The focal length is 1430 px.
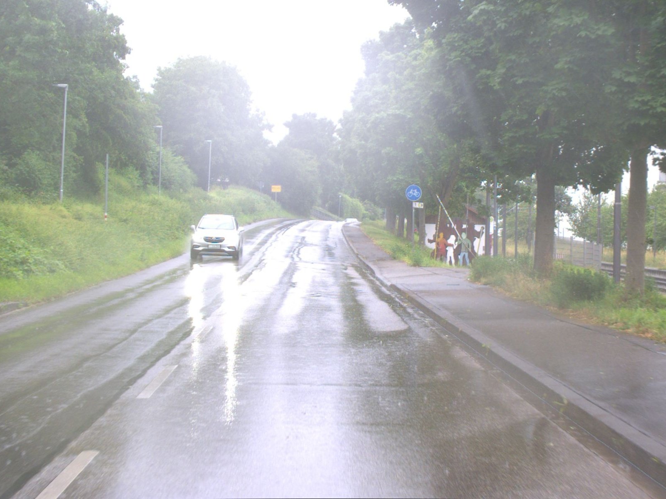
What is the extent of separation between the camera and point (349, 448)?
9.85 m

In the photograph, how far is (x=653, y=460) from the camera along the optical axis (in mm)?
8924

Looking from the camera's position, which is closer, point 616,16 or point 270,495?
point 270,495

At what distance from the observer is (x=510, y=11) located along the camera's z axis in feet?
70.9

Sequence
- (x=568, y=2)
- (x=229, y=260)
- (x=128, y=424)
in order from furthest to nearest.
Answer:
(x=229, y=260), (x=568, y=2), (x=128, y=424)

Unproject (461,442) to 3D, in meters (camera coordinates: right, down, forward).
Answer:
(0.92, 1.38, 10.27)

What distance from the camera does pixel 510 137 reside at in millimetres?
33428

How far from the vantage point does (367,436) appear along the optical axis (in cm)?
1056

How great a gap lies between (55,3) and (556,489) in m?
47.7

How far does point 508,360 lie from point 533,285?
1245 cm

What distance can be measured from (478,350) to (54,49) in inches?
1532

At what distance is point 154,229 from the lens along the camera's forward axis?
177ft

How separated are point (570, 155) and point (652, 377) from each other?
66.8ft

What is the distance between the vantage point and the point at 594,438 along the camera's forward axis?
10.5 meters

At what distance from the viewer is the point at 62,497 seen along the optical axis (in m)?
8.06

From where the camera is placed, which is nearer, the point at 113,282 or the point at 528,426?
the point at 528,426

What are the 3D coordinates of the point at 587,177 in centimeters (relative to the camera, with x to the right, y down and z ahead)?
(550, -153, 3075)

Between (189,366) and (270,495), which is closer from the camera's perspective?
(270,495)

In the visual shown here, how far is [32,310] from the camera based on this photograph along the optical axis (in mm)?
24590

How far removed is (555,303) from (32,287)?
31.0 feet

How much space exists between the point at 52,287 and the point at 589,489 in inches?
794

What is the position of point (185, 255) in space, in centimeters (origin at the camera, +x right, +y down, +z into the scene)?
(-540, 22, 5196)

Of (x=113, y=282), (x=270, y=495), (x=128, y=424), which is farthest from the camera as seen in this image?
(x=113, y=282)
